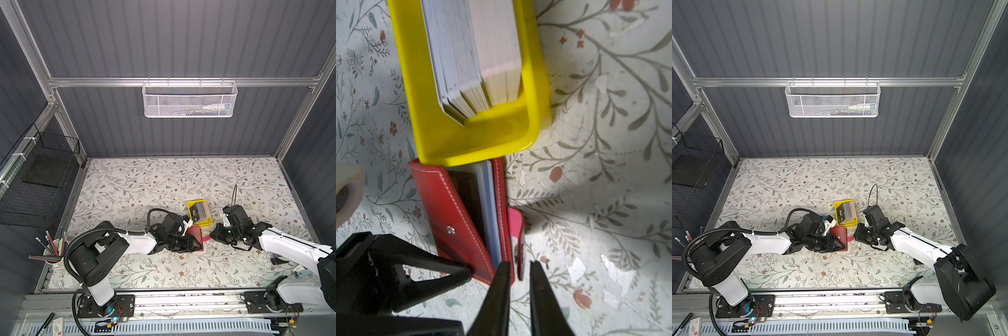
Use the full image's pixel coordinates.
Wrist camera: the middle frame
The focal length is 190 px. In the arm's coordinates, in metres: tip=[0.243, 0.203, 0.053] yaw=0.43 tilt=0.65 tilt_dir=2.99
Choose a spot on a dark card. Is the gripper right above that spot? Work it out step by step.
Dark card: at (469, 197)
Where the gripper would land: (551, 234)
Gap right in the picture ≈ -0.062 m
Gap up in the picture ≈ 0.019 m
Picture right, in the arm's axes = (cos(yaw), sin(yaw)) = (cos(0.43), sin(0.43)) = (0.909, 0.417)
Picture up, in the arm's axes = (-sin(yaw), cos(yaw)) = (-0.417, 0.909)
Move = gap right × picture right + gap up × picture up = -0.062 × (0.909, 0.417) + 0.019 × (-0.417, 0.909) = (-0.064, -0.009) m
New position = tip + move = (0.243, 0.203) + (-0.064, -0.009) = (0.179, 0.194) m
Length of the move = √((-0.064)² + (-0.009)²) = 0.065 m
Lined up (within 0.02 m)? 0.065 ≥ 0.02, so no
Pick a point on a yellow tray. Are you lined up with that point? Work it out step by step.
Yellow tray: at (424, 116)
Where the gripper would land: (551, 234)
Gap right in the picture ≈ -0.080 m
Gap up in the picture ≈ 0.076 m
Picture right, in the arm's axes = (cos(yaw), sin(yaw)) = (cos(0.43), sin(0.43)) = (0.909, 0.417)
Picture up, in the arm's axes = (-sin(yaw), cos(yaw)) = (-0.417, 0.909)
Move = gap right × picture right + gap up × picture up = -0.080 × (0.909, 0.417) + 0.076 × (-0.417, 0.909) = (-0.104, 0.036) m
New position = tip + move = (0.243, 0.203) + (-0.104, 0.036) = (0.139, 0.239) m
Length of the move = √((-0.104)² + 0.036²) = 0.110 m
Lined up (within 0.02 m)? 0.110 ≥ 0.02, so no
